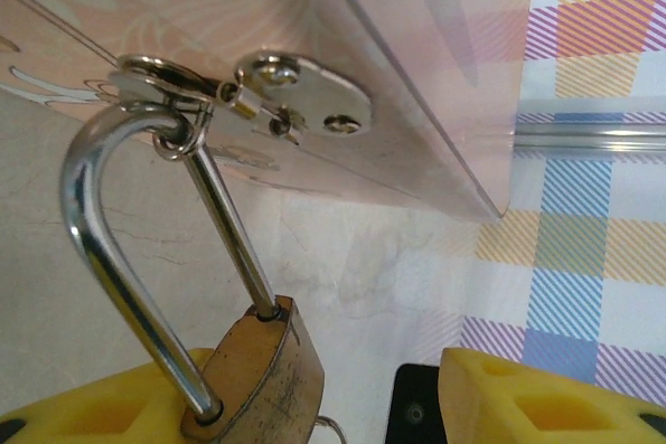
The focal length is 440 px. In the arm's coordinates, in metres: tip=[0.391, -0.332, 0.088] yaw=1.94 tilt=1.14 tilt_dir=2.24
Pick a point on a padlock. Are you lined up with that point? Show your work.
Padlock: pixel (259, 383)
Going straight down, the gripper lands at: (318, 369)
Offset right in the image ≈ -0.022 m
Offset up in the image ≈ 0.010 m, after correcting for the viewing angle (in raw pixels, the point is below the landing spot)
Image right, in the arm's axes = (cos(yaw), sin(yaw)) = (cos(1.94), sin(1.94)) = (-0.361, 0.933)
Image up, in the arm's axes = (-sin(yaw), cos(yaw)) = (-0.933, -0.361)
Move = offset right × image right + offset up × image up = -0.022 × (-0.361, 0.933) + 0.010 × (-0.933, -0.361) = (-0.001, -0.024) m
Goal = tip + move = (0.391, -0.332) + (-0.001, -0.024) = (0.390, -0.356) m
Distance to move = √((-0.001)² + (-0.024)²) = 0.024 m
Lined up (within 0.02 m)? 0.024 ≥ 0.02, so no
